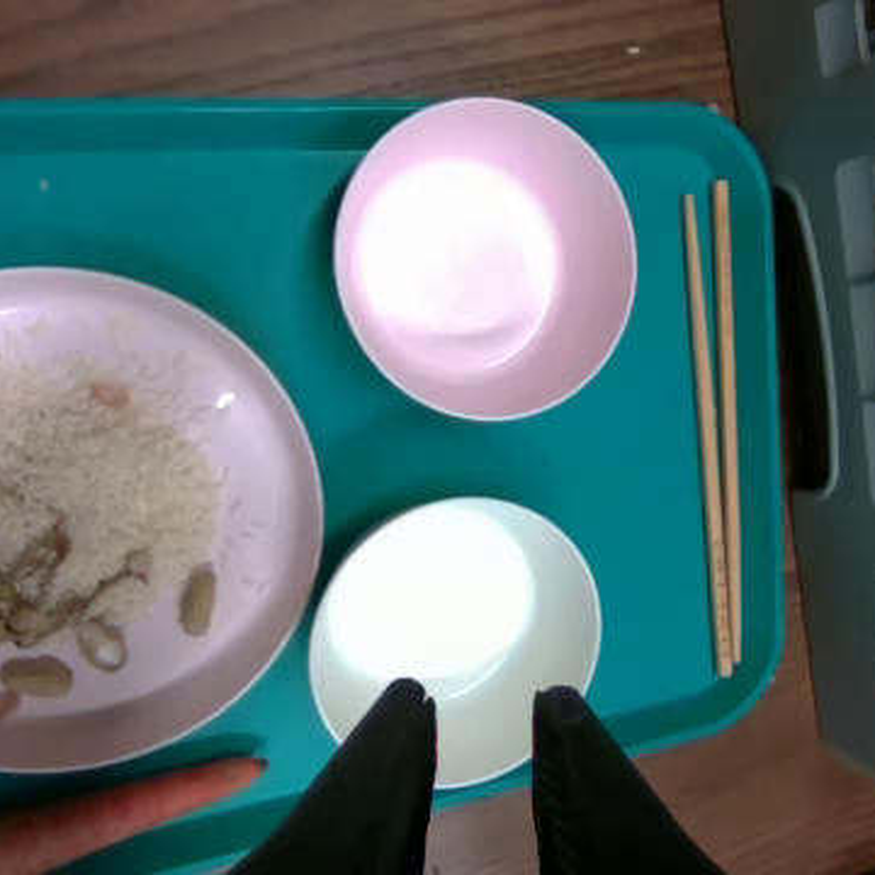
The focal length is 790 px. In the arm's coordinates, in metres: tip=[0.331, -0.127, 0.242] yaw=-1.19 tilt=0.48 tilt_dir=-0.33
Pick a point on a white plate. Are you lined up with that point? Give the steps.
White plate: at (130, 708)
Spot straight below the gripper: (294, 467)
Error right in the picture ~ -0.064 m
Error up in the picture ~ -0.096 m
Picture right, in the arm's axes = (cos(yaw), sin(yaw)) = (cos(-1.19), sin(-1.19)) = (0.372, -0.928)
Picture up, in the arm's axes = (-sin(yaw), cos(yaw)) = (0.928, 0.372)
Move = error right * picture right + error up * picture up = -0.064 * (0.372, -0.928) + (-0.096) * (0.928, 0.372) = (-0.113, 0.024) m
New position = tip + move = (0.331, -0.127) + (-0.113, 0.024) = (0.218, -0.103) m
Length of the move = sqrt((-0.113)**2 + 0.024**2) = 0.116 m
Lined up (within 0.02 m)? 0.116 >= 0.02, so no
